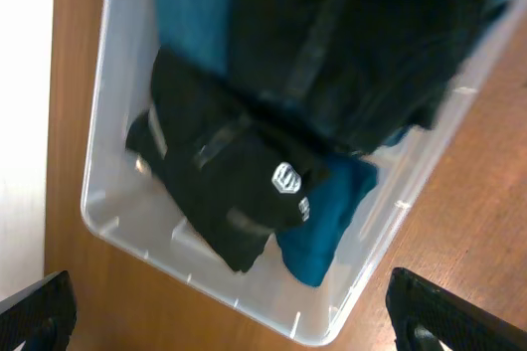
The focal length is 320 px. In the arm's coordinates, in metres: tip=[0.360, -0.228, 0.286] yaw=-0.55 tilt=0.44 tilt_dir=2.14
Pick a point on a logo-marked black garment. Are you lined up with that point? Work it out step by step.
Logo-marked black garment: pixel (238, 172)
Spot straight below the gripper: (324, 156)
Error right in the image ≈ -0.063 m
Error up in the image ≈ -0.012 m
Image right, in the arm's axes = (cos(yaw), sin(yaw)) = (cos(-0.55), sin(-0.55)) = (0.853, -0.523)
Image up, in the arm's axes = (-sin(yaw), cos(yaw)) = (0.523, 0.853)
Move = error right × image right + error up × image up = -0.063 × (0.853, -0.523) + (-0.012) × (0.523, 0.853) = (-0.060, 0.023) m
Target = tip + move = (0.360, -0.228) + (-0.060, 0.023) = (0.300, -0.205) m
Length of the move = √((-0.060)² + 0.023²) = 0.064 m
Lined up (within 0.02 m)? 0.064 ≥ 0.02, so no
